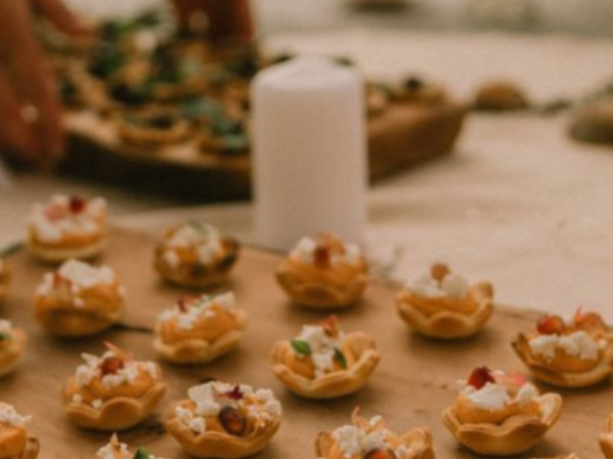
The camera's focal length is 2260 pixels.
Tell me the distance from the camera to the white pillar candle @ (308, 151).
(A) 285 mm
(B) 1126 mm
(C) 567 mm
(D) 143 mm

B

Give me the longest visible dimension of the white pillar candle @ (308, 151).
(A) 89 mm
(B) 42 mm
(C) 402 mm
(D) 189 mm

A

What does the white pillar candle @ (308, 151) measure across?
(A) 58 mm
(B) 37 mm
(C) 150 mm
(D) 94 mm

A

